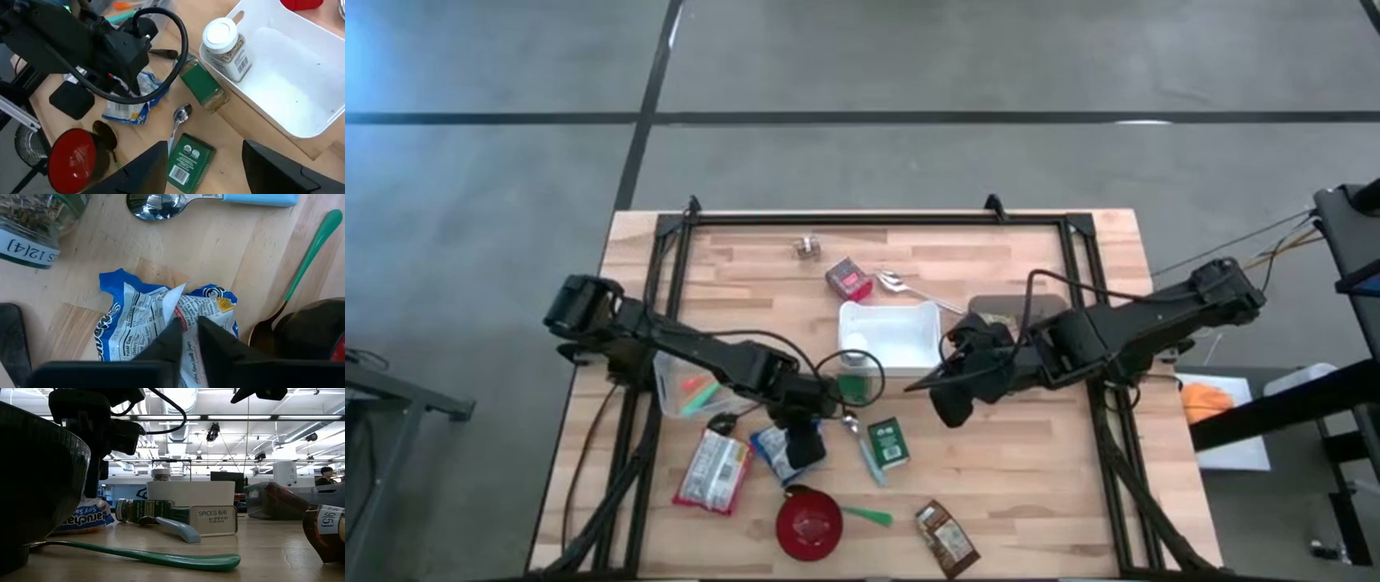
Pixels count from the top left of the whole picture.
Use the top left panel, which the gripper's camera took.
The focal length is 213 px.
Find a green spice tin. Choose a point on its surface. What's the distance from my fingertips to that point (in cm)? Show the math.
Where the fingertips would meet: pixel (210, 152), depth ≈ 10.9 cm
Green spice tin: pixel (189, 164), depth ≈ 32.4 cm
Ahead = object depth - fingertip depth = 32.4 - 10.9 = 21.5 cm
Right of the fingertips ≈ -1.1 cm
Down from the fingertips ≈ 5.6 cm
Distance = √(ahead² + right² + down²) = √(21.5² + (-1.1)² + 5.6²) = 22.2 cm
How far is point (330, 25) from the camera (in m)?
0.327
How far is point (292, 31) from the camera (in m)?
0.325
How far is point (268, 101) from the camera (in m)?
0.328
